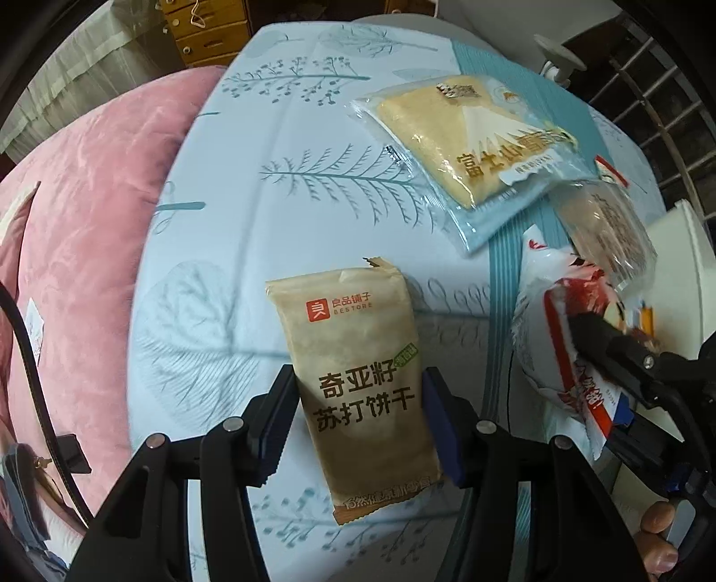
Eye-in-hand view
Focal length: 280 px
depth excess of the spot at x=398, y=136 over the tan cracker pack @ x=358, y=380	41 millimetres
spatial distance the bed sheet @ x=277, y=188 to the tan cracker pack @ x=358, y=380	123 millimetres
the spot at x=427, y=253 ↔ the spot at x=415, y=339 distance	61 millimetres
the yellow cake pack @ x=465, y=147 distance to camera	138 millimetres
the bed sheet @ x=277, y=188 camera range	155 millimetres
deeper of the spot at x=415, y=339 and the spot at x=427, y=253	The spot at x=427, y=253
